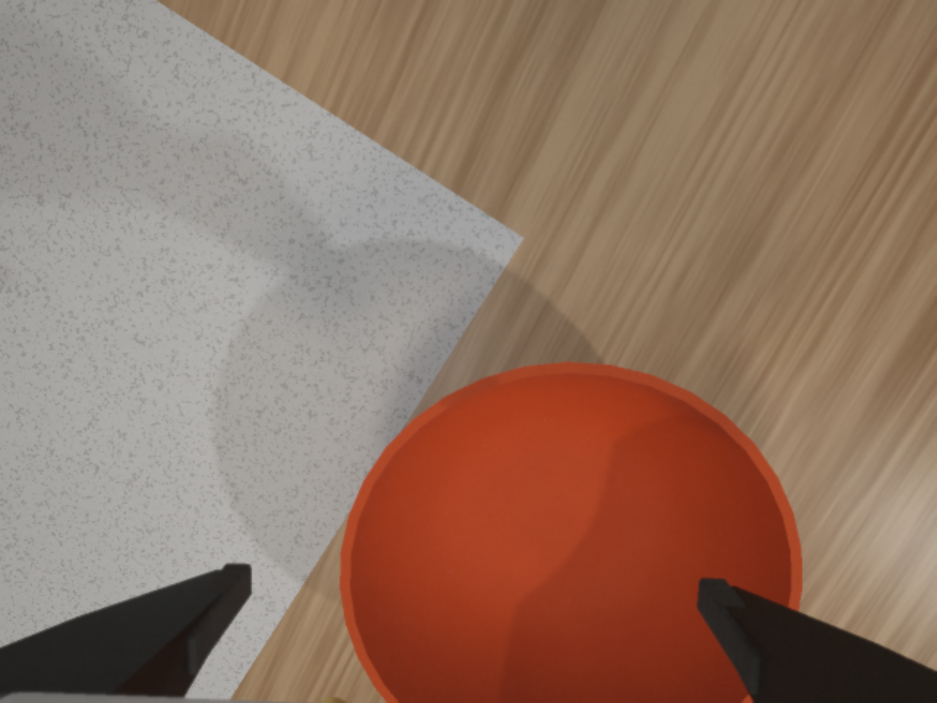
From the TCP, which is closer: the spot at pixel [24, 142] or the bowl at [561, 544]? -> The bowl at [561, 544] is nearer.
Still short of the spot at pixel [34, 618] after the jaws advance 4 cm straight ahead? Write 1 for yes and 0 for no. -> 1
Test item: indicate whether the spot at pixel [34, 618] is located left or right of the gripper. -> Looks like left.
